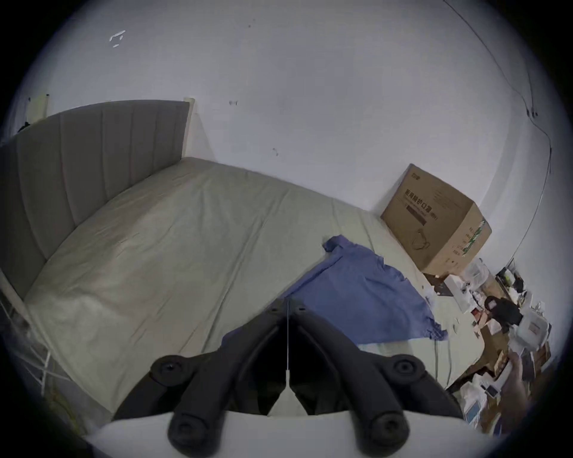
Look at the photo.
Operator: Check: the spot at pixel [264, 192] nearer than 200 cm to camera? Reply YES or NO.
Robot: YES
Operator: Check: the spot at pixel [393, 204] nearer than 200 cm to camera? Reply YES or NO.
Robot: YES
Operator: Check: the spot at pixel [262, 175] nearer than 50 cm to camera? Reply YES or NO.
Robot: NO
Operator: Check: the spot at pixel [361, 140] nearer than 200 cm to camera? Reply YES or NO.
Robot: YES
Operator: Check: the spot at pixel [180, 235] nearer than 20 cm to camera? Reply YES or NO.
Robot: NO
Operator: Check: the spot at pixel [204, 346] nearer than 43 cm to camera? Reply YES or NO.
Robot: YES
